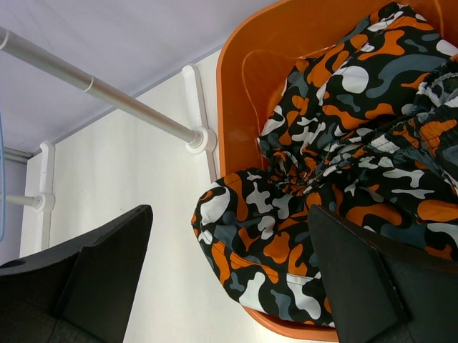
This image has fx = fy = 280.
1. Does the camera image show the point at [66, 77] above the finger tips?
yes
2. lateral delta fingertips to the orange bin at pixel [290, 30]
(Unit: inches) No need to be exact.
3 inches right
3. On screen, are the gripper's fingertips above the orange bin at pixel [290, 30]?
no
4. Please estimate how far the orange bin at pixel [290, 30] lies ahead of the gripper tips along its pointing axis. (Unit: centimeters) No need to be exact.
33 centimeters
